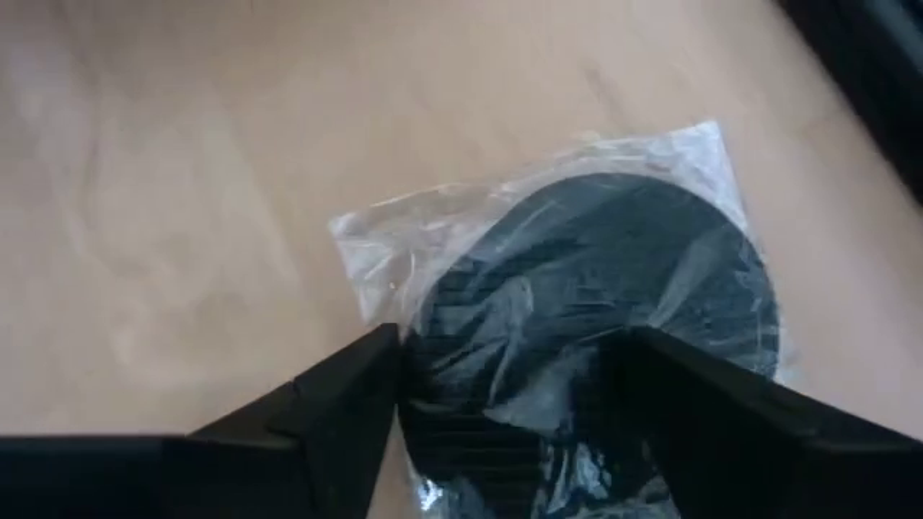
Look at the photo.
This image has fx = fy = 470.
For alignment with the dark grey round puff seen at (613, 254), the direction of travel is right.
